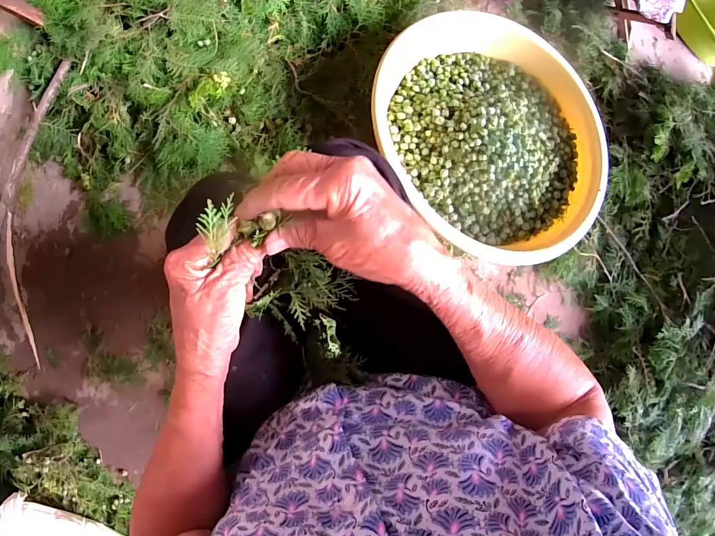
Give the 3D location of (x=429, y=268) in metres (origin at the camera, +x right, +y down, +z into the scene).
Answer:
(0.046, 0.000, 0.250)

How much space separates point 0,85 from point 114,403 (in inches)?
30.58

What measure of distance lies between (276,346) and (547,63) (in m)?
0.723

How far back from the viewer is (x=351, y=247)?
0.800 feet

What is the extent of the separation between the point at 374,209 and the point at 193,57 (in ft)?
2.042

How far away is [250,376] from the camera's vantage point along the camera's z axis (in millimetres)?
337

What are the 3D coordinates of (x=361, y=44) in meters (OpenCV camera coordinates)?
(0.030, -0.436, 0.703)

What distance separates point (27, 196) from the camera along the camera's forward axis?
69.1 centimetres

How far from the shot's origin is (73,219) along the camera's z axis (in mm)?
724

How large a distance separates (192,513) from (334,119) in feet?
2.208

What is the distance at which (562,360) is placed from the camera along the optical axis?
278 millimetres

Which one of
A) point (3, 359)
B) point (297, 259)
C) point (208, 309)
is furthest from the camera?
point (3, 359)

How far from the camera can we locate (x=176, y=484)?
0.846 ft

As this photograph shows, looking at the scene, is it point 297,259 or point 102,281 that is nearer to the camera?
point 297,259

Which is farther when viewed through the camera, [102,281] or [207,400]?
[102,281]

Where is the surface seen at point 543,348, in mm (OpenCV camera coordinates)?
(144, 56, 277)

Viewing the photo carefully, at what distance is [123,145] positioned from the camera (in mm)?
681

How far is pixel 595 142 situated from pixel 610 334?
427mm

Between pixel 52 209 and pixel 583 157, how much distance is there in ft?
3.748

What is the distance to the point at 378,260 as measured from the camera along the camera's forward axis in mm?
243

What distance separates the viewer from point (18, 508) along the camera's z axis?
1.617 feet

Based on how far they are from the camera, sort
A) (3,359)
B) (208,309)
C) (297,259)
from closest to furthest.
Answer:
1. (208,309)
2. (297,259)
3. (3,359)
